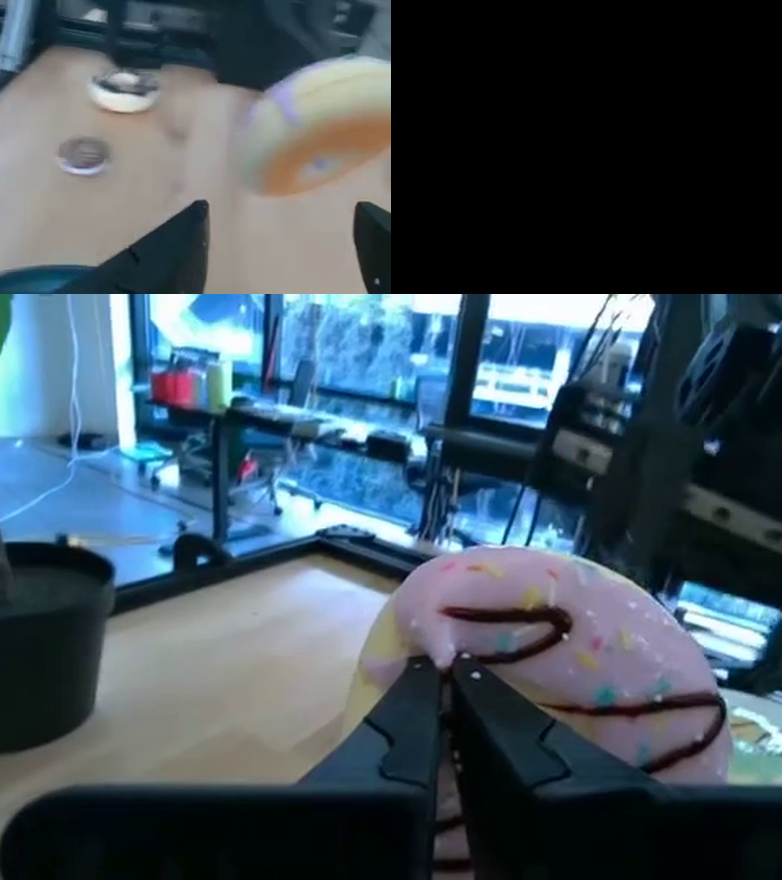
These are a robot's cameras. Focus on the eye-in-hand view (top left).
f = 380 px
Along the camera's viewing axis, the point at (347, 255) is 32.9 centimeters out.
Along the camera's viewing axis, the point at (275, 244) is 33.4 centimeters out.
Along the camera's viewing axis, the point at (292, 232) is 34.7 centimeters out.
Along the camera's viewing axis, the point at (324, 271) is 31.3 centimeters out.
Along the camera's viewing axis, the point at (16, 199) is 35.5 centimeters out.
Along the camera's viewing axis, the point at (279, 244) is 33.4 centimeters out.
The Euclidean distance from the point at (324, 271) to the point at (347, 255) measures 3.3 centimeters.
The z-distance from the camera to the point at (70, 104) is 49.5 centimeters.
